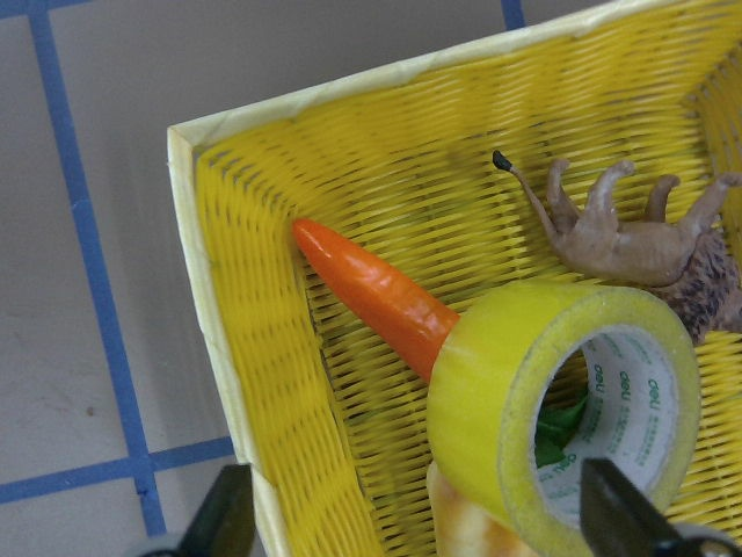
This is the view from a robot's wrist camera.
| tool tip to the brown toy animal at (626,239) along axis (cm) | 9.1 |
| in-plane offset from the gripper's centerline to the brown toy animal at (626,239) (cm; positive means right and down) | [+10.2, -6.6] |
